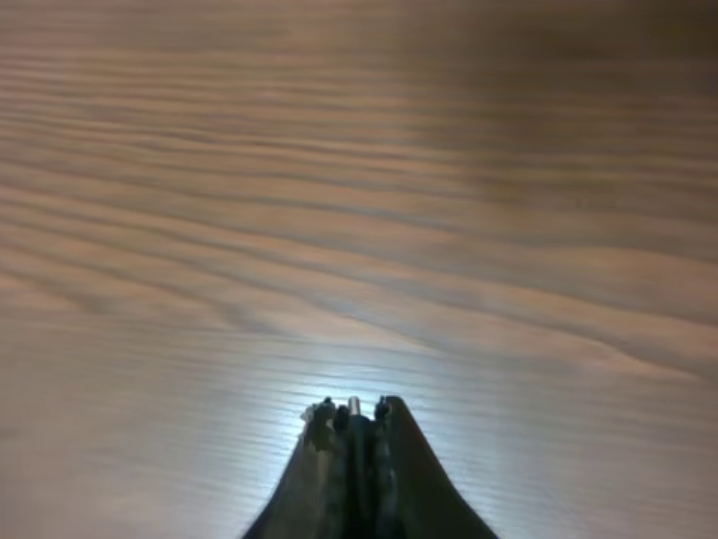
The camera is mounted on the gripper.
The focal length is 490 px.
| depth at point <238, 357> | 236 mm |
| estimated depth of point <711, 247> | 198 mm |
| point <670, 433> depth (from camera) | 204 mm |
